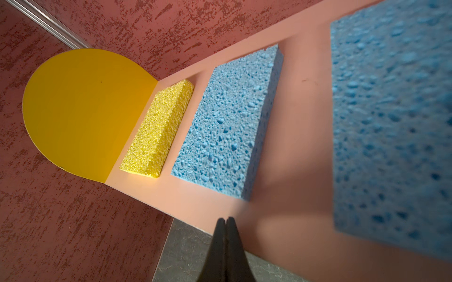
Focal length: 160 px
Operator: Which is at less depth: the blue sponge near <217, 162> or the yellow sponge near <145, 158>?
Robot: Comparing the blue sponge near <217, 162> with the yellow sponge near <145, 158>, the nearer to the camera is the blue sponge.
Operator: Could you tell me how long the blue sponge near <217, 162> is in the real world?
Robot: From one end to the other, the blue sponge near <217, 162> is roughly 0.117m.
